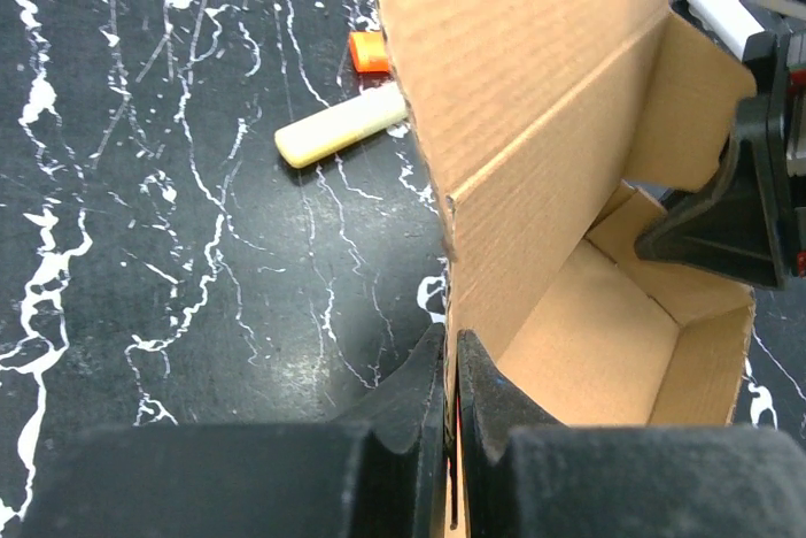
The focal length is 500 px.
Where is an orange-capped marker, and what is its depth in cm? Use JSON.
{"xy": [367, 46], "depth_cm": 30.7}
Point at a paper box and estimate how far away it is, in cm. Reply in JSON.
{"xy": [573, 94], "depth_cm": 14.3}
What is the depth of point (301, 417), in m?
0.245
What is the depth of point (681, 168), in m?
0.238
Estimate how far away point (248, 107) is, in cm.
29.0
